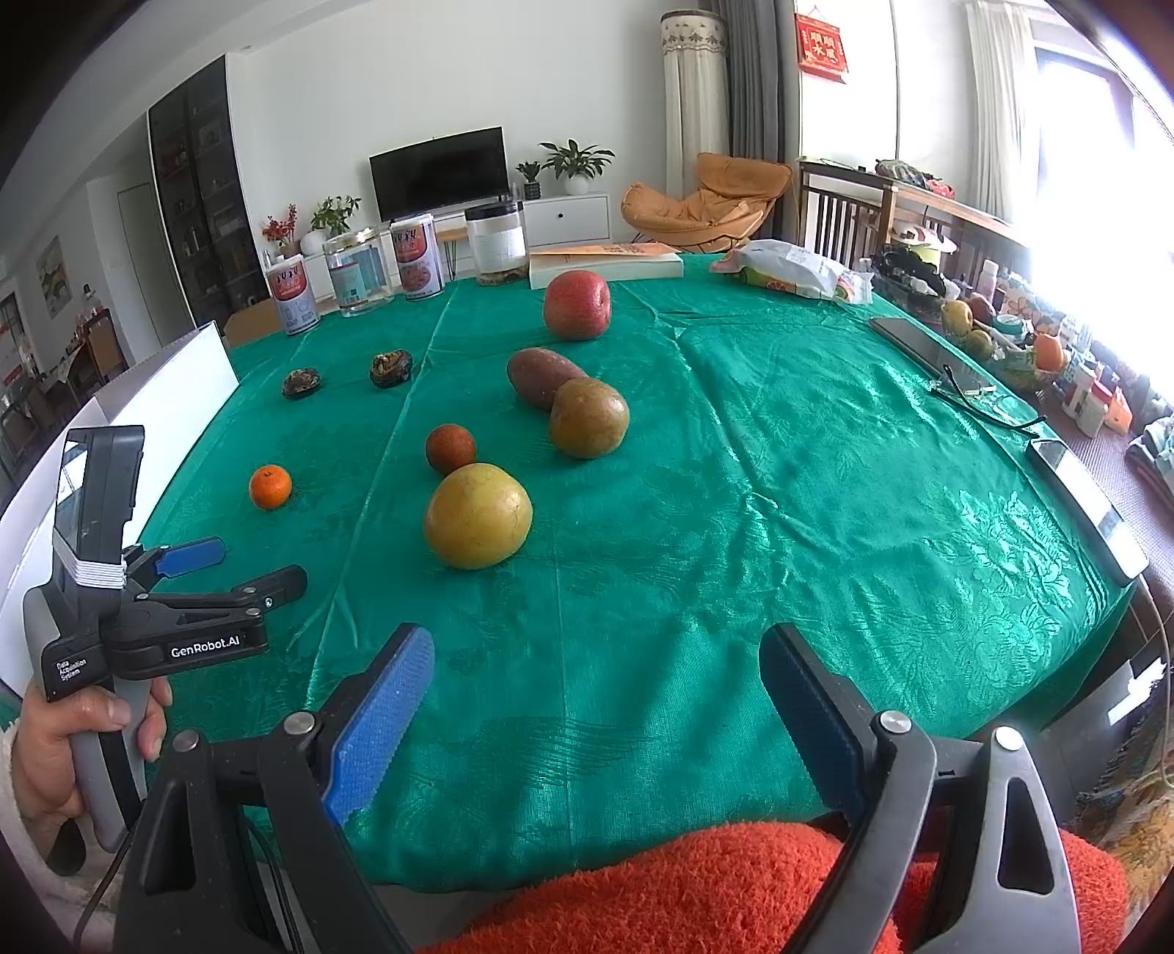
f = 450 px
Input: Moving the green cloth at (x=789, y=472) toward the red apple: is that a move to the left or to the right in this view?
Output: Left.
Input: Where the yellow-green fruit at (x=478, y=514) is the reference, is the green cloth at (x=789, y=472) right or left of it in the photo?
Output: Right.
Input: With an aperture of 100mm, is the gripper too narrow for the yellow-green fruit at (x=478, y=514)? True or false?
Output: False.
